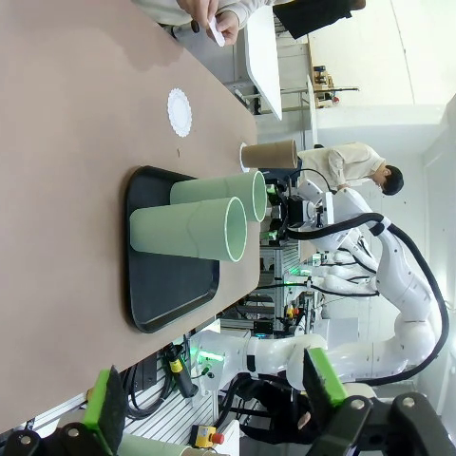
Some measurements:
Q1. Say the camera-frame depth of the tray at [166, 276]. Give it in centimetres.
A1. Roughly 60.7 centimetres.

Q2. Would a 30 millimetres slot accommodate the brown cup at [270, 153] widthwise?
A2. Nope.

